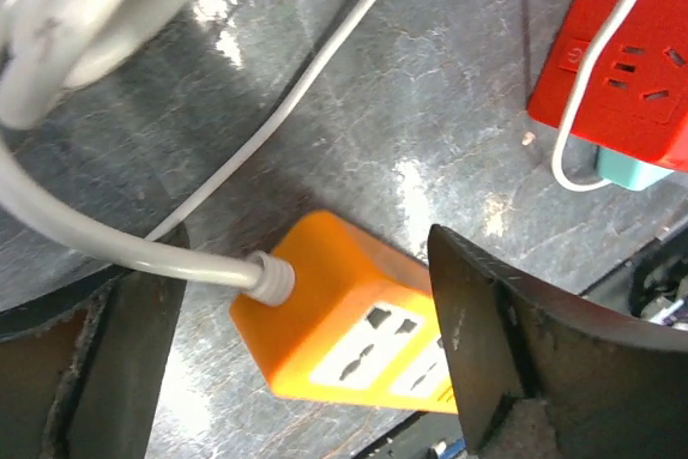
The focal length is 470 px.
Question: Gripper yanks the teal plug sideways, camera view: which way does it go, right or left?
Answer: left

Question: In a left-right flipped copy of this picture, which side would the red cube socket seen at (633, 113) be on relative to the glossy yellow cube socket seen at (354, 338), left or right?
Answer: left

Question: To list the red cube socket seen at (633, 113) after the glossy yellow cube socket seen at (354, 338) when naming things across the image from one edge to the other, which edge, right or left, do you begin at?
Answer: left

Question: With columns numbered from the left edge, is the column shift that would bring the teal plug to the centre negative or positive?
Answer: negative

